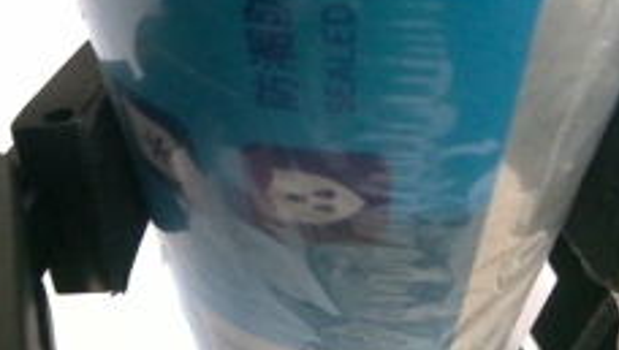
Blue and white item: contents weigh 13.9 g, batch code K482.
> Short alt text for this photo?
Blurry close-up of blue and white packaging in a gripper
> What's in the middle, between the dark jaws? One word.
Package
> How far from the camera would you say the point @ column 343, row 88 is?
about 5.8 centimetres
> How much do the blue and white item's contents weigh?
13.9 g
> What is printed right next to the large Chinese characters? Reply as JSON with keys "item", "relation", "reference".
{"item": "the word SEALED", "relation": "next to", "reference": "Chinese characters"}
